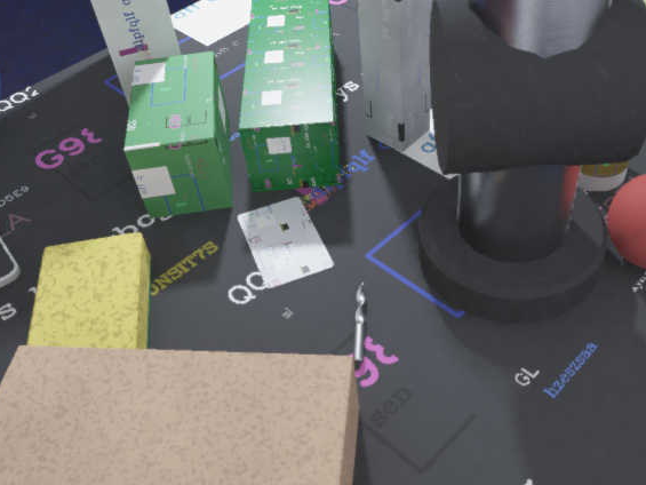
From where this photo was taken, how far away is the sponge at column 94, row 294?
51.5 centimeters

Tell me the distance from the viewpoint to the box at column 290, row 93.
59.9 centimeters

Please report the distance between the lens and the point at column 320, row 36.
65.6 centimeters

Can you tell how far the point at column 263, row 112 is from the camera?
58.4 centimeters

How much farther away does the point at column 21, row 164 sit than the point at column 278, row 113?
9.6 centimeters

which of the point at column 116, row 287 and the point at column 621, row 431 does the camera see from farther away
the point at column 116, row 287

More than 76 centimeters between the camera and the point at column 537, row 86? Return a boolean.
false

